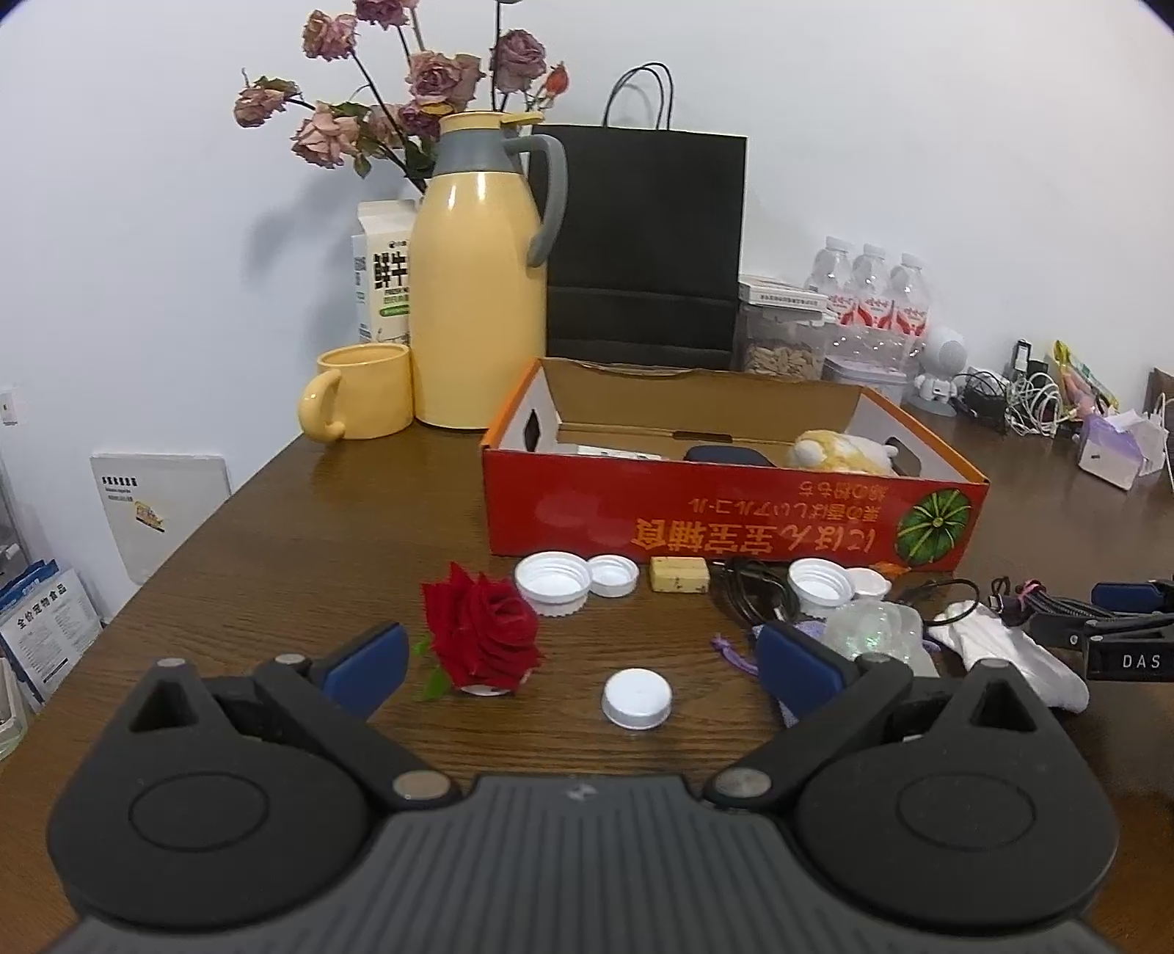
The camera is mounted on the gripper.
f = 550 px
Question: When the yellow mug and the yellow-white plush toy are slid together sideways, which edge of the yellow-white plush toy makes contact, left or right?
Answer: Left

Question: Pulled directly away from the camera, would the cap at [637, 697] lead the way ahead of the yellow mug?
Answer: No

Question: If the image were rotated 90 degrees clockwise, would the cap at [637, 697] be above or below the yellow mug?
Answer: Below

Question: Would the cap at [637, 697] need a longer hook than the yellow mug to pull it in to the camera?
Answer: No

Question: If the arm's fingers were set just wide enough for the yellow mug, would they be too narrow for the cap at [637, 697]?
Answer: No

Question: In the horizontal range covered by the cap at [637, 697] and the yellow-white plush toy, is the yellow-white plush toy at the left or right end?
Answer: Right

